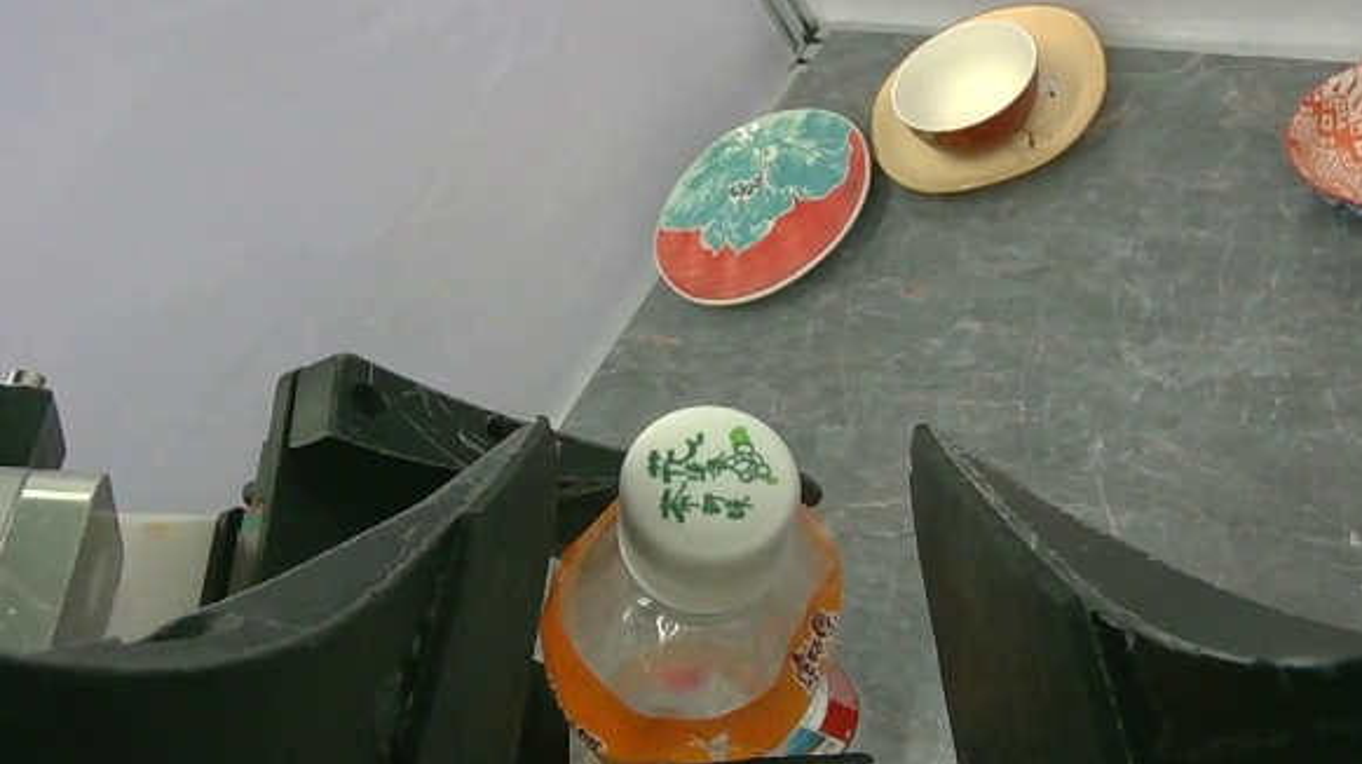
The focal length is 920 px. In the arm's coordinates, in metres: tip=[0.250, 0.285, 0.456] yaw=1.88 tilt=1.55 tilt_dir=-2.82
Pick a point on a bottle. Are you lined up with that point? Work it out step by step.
Bottle: at (690, 615)
Going straight down, the gripper lands at: (739, 451)
Error right in the image ≈ -0.021 m
Error up in the image ≈ -0.017 m
Image right, in the arm's axes = (cos(yaw), sin(yaw)) = (cos(1.88), sin(1.88)) = (-0.304, 0.953)
Image up, in the arm's axes = (-sin(yaw), cos(yaw)) = (-0.953, -0.304)
Move = error right × image right + error up × image up = -0.021 × (-0.304, 0.953) + (-0.017) × (-0.953, -0.304) = (0.023, -0.015) m
Goal = tip + move = (0.250, 0.285) + (0.023, -0.015) = (0.273, 0.270) m
Length of the move = √(0.023² + (-0.015)²) = 0.027 m
Lined up (within 0.02 m)? 0.027 ≥ 0.02, so no
